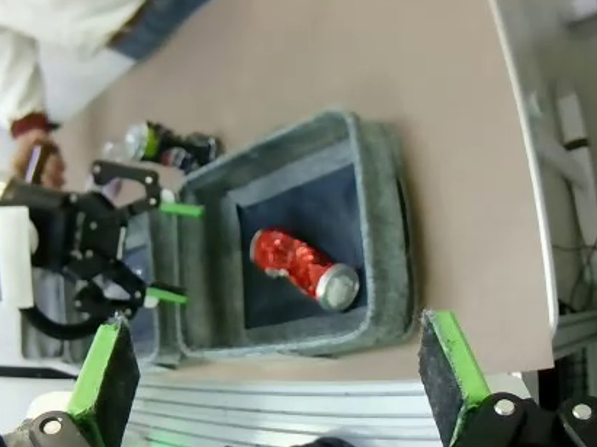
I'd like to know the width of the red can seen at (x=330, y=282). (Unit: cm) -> Approximately 4.4 centimetres.
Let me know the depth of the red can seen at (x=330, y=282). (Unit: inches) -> Its depth is about 19.7 inches.
